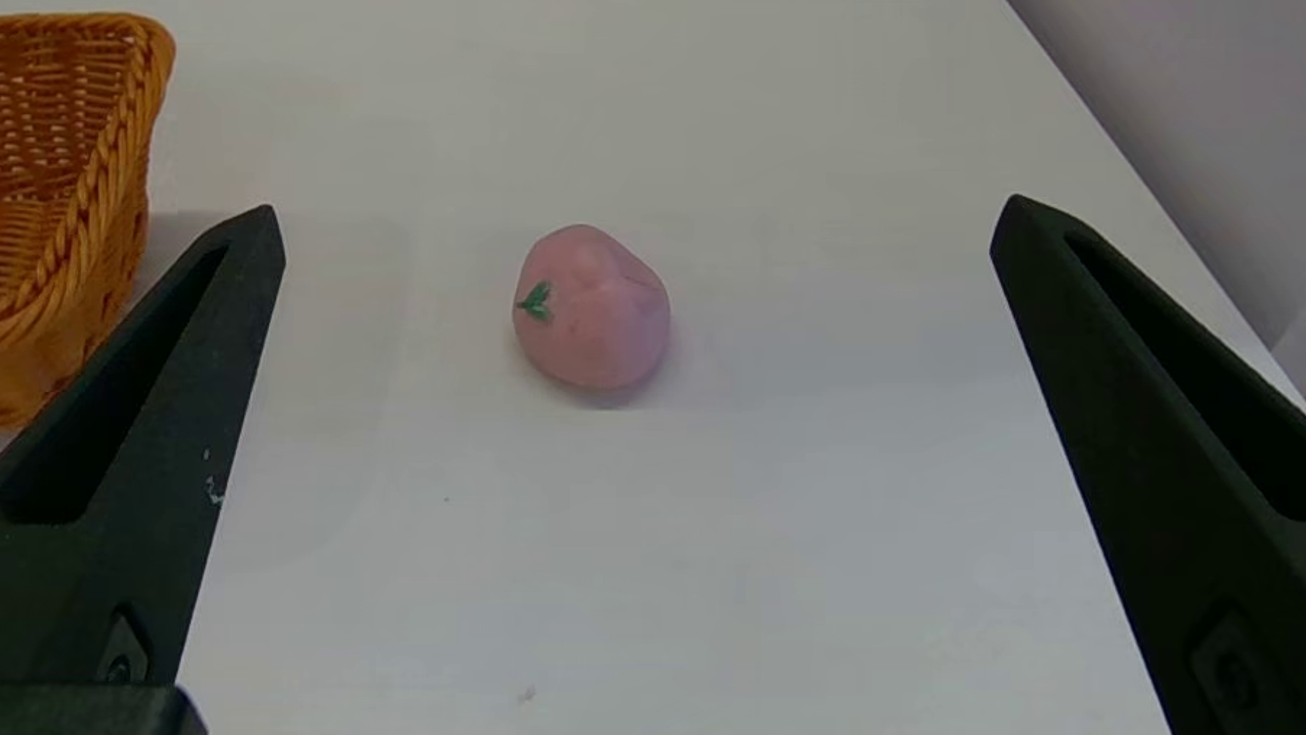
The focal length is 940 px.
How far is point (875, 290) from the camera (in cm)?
37.6
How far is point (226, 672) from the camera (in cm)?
26.2
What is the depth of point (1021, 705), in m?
0.247
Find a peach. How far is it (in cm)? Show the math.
Position in the image: (592, 308)
Opposite edges: (518, 280), (668, 345)
Size in pixels = √((668 − 518)² + (345 − 280)²) = 163 px
Physical size ≈ 5.7 cm
Distance from the camera = focal length × physical size / size in pixels = 940 × 5.7 / 163 = 32.9 cm
